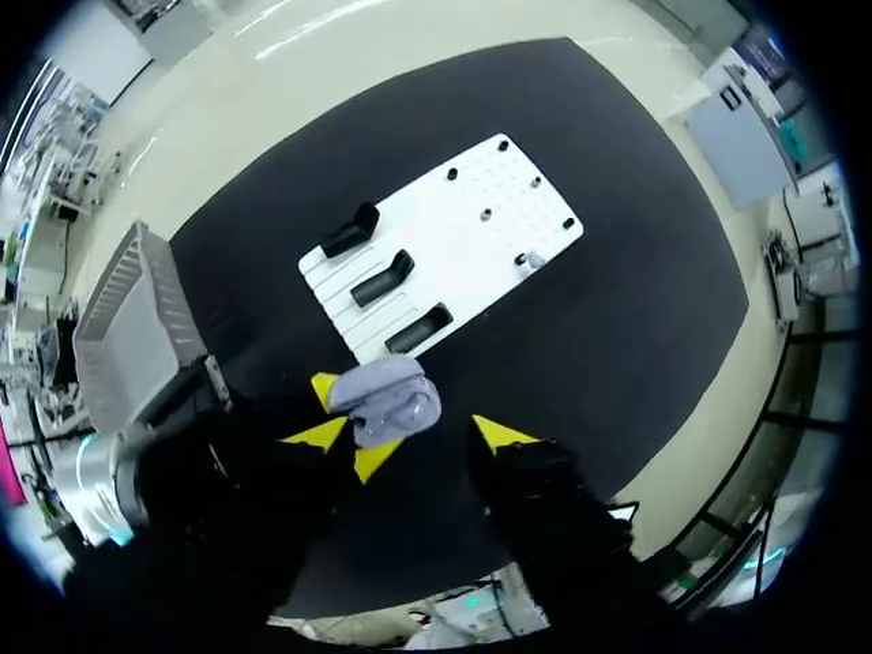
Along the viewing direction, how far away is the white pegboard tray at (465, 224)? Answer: Looks like 29.5 cm.
